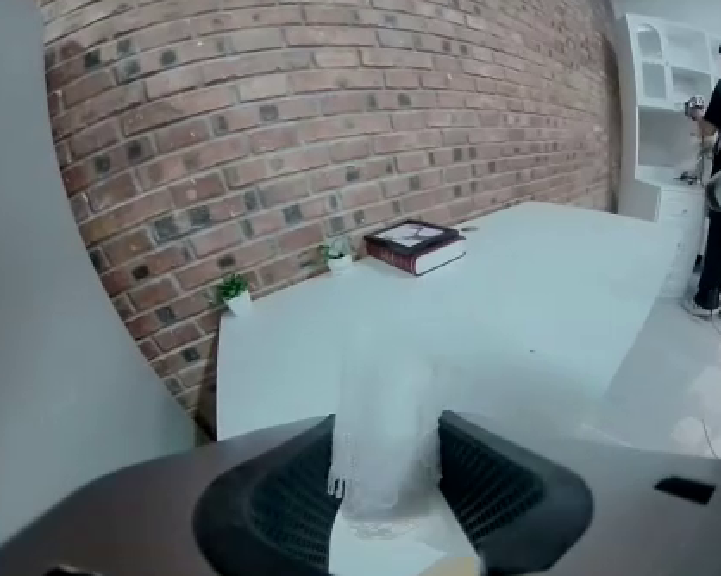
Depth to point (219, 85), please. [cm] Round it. 44 centimeters
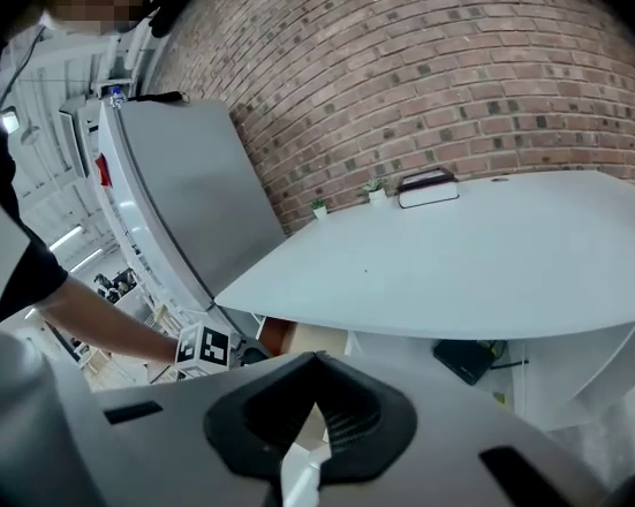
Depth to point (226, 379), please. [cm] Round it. 6 centimeters
